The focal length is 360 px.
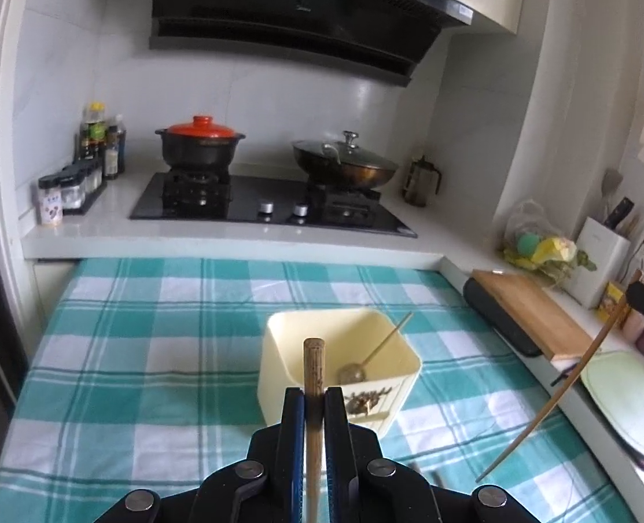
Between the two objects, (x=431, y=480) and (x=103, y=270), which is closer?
(x=431, y=480)

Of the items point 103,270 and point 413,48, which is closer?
point 103,270

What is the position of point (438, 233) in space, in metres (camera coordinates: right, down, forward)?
(0.364, -0.094, 1.078)

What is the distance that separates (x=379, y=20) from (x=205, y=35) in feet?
1.764

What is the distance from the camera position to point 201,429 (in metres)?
0.381

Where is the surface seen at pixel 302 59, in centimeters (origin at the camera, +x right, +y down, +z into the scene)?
(-5.8, -66.8, 104.4)

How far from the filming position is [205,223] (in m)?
0.782

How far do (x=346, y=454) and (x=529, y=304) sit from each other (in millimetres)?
801

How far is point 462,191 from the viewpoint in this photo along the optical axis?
117.2 cm

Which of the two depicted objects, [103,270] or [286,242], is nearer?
[103,270]

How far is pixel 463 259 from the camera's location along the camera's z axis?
36.25 inches

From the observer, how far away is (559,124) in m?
0.922

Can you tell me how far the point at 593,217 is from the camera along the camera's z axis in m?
0.898

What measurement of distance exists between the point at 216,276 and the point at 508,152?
0.911 m

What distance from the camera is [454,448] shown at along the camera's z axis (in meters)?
0.429

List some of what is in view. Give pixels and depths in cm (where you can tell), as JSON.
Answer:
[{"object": "thin handle", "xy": [385, 342], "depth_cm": 44.0}, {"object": "cream utensil holder", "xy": [275, 387]}, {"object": "wok", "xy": [345, 161], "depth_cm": 91.6}, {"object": "wooden chopstick", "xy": [313, 358], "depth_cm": 12.7}, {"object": "red-lidded pot", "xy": [200, 141], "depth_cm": 83.7}]

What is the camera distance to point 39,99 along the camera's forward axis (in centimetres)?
56.5

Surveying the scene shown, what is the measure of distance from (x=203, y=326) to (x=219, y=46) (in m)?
0.885
